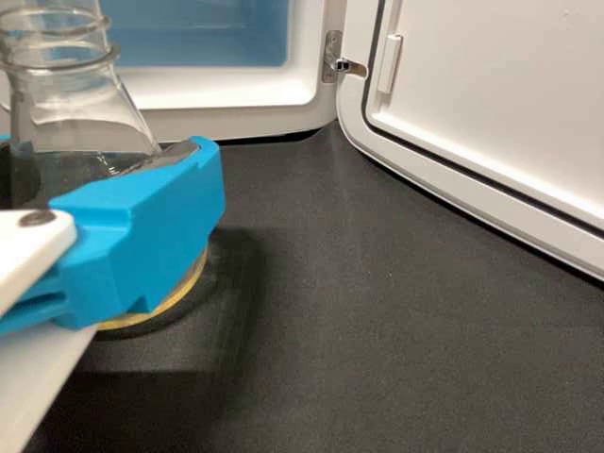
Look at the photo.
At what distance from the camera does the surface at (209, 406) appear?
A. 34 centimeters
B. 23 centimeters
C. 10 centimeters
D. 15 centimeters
D
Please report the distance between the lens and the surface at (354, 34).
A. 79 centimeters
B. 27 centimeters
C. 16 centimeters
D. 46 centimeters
B
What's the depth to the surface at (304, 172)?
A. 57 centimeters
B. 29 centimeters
B
